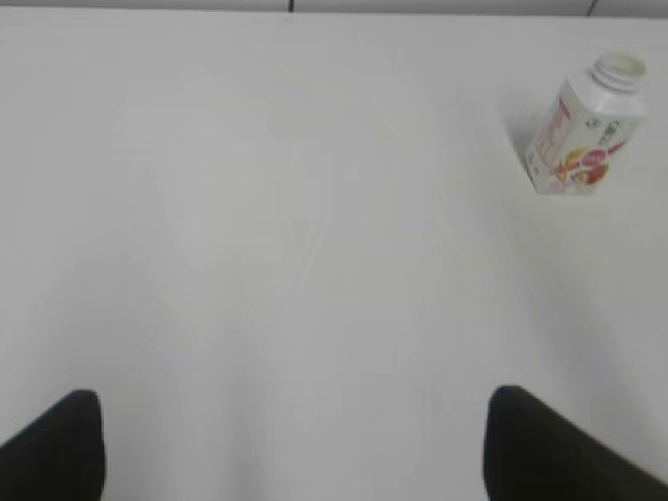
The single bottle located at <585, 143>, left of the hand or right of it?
right
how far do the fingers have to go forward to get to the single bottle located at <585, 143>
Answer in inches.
12.2
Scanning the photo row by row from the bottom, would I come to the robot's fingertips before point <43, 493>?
no
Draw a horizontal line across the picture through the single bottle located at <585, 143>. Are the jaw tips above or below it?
below
